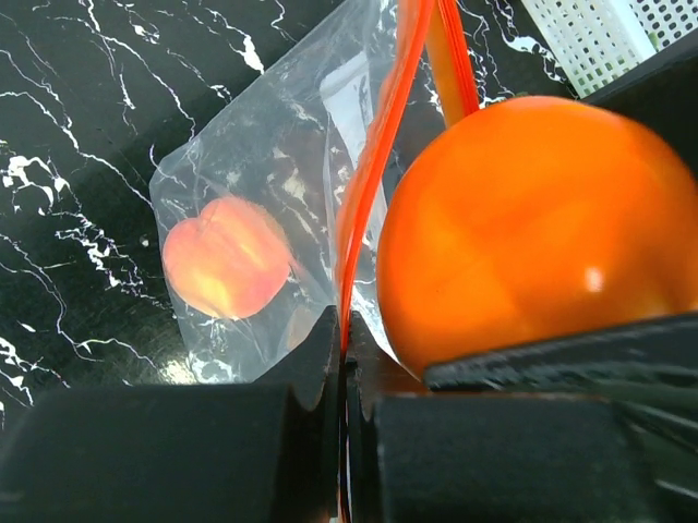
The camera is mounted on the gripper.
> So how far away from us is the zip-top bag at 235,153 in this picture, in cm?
Close to 33.4cm.
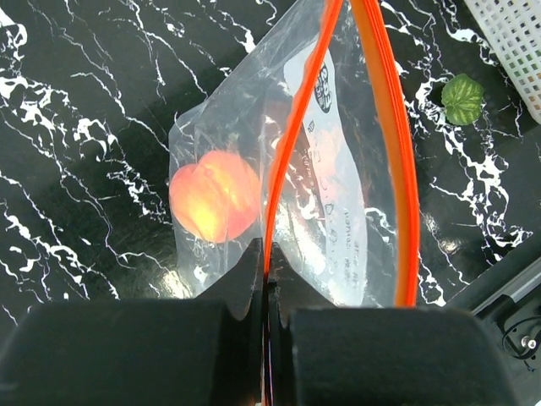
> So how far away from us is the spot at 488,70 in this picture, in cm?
Close to 37.1cm.
